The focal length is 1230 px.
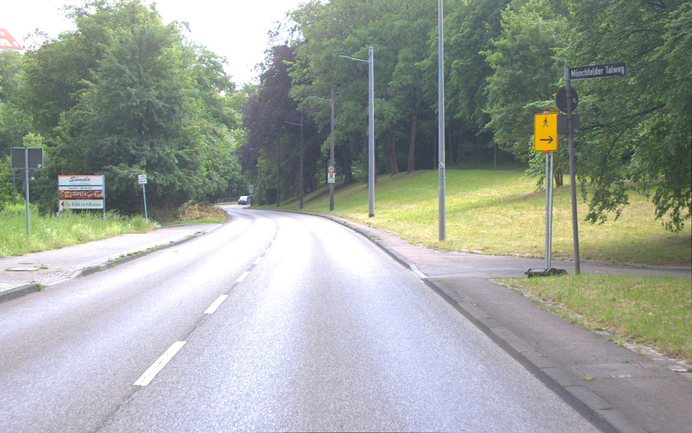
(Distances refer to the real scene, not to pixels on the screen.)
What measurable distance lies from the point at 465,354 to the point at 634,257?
45.6 feet

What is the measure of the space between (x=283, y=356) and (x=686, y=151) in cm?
1336

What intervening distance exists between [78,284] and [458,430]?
15.6 m

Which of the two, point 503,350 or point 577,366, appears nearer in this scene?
point 577,366

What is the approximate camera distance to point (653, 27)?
24371 millimetres

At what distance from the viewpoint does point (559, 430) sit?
26.8 feet

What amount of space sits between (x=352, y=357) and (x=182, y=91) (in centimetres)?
6235

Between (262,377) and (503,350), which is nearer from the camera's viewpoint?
(262,377)

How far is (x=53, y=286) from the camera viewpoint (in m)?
21.0

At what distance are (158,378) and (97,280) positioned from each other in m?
13.8

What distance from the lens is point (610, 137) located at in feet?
92.4

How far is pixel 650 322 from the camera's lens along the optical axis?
12.6 metres

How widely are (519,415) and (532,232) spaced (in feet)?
86.9

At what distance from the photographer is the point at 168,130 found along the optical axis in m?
75.7

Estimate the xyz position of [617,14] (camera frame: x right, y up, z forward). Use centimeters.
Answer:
(501, 360, 2260)

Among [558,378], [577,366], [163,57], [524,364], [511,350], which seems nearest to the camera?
[558,378]

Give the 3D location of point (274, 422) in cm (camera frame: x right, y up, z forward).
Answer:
(-47, -141, 836)

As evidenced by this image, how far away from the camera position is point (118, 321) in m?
15.6

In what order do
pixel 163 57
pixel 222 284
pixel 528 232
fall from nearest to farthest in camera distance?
pixel 222 284, pixel 528 232, pixel 163 57

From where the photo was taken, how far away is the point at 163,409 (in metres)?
8.98

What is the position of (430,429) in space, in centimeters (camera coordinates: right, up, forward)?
(58, -144, 822)

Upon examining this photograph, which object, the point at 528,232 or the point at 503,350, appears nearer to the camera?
the point at 503,350

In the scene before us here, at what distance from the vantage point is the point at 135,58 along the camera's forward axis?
241ft
